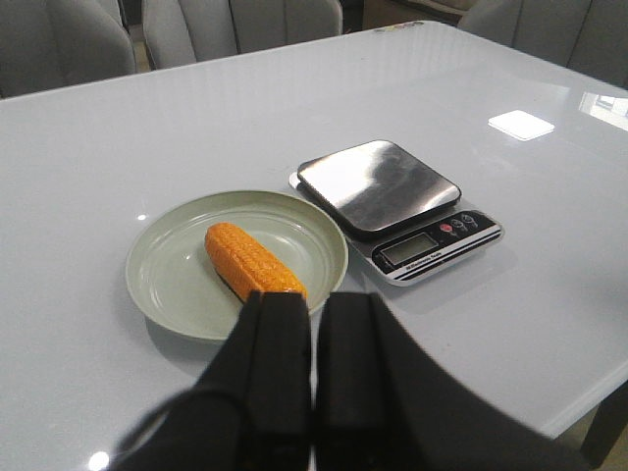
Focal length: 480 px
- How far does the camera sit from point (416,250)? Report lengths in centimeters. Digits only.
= 45.0
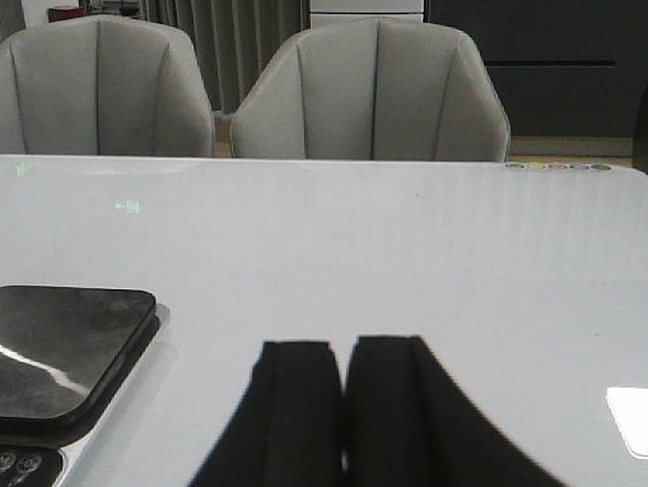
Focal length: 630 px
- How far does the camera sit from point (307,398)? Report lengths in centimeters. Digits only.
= 10.0
